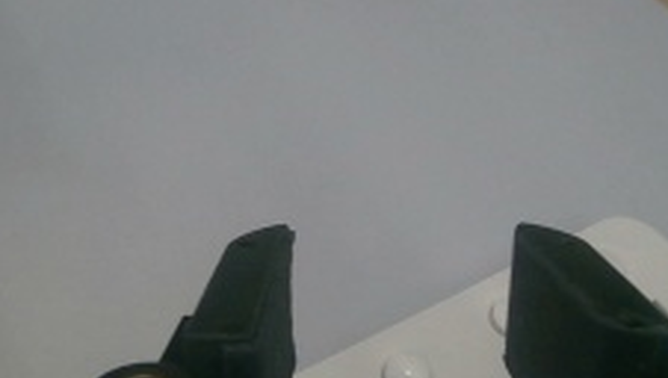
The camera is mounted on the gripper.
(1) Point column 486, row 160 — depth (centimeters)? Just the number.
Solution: 30.4
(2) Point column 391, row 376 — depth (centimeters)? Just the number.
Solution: 19.3
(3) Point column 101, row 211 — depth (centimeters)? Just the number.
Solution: 26.8
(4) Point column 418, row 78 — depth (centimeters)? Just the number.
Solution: 34.0
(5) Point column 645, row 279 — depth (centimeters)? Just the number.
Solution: 22.4
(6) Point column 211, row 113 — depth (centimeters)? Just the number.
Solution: 31.1
